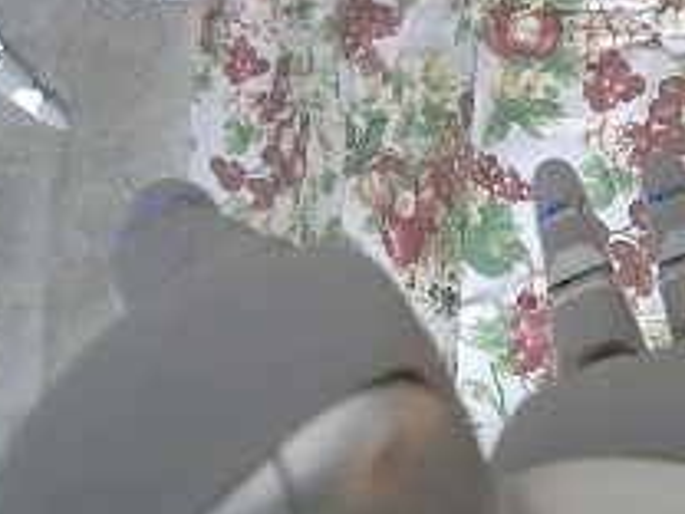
Query: From this vantage point, how far off is the point at (465,327)? (in centimeters)
Result: Around 79.7 centimetres.
Query: Quick one: how much further out is the point at (416,169) than the point at (525,159)? (in centimeters)
Result: Close to 13.2 centimetres.
Query: How much farther off is the point at (169,44) than the point at (400,70)? (in centimeters)
Result: Close to 22.7 centimetres.
Query: Find the depth of the point at (403,70). (in centimeters)
Result: About 86.2 centimetres.
Query: How far does the camera sit from the point at (34,199)? (in centimeters)
Result: I'd estimate 103.8 centimetres.
Query: how far between the point at (525,159) and the point at (400,70)
(in centimeters)
Result: Just about 21.1 centimetres.
